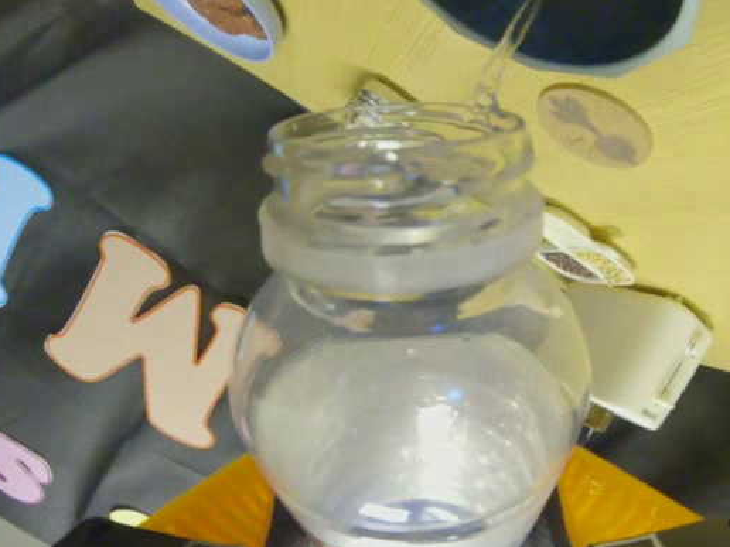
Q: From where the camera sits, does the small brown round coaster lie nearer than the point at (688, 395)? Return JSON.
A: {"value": true}
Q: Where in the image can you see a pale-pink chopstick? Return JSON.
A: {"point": null}
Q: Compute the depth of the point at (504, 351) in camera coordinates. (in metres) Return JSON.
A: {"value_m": 0.074}
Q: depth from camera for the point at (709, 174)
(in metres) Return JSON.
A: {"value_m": 0.221}
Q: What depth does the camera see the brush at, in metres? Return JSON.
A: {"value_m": null}
